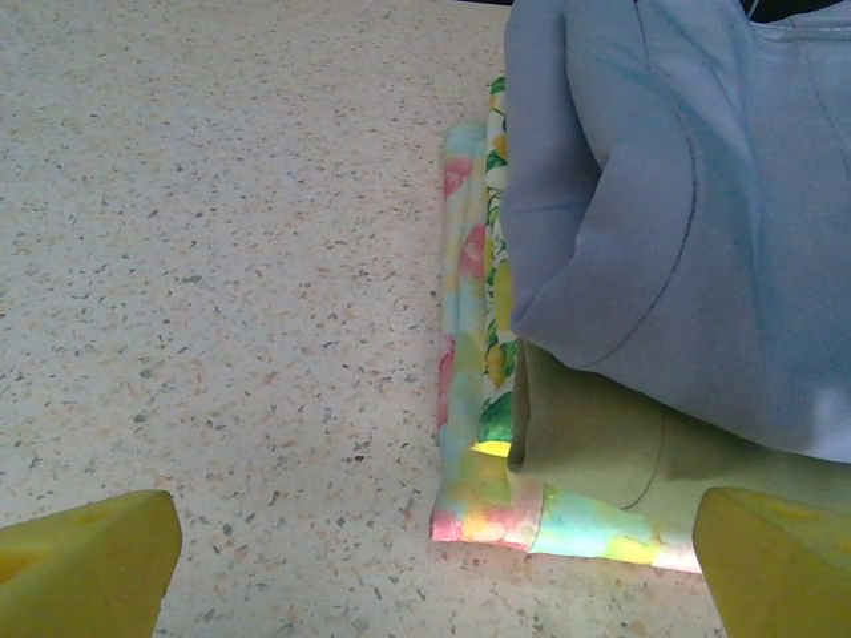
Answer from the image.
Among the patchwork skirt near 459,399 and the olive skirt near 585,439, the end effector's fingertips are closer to the olive skirt.
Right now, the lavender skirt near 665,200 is 7.0 centimeters from the gripper tips.
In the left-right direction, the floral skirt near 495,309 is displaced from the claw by 1.8 centimeters to the right.
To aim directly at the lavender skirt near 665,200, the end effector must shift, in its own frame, up.
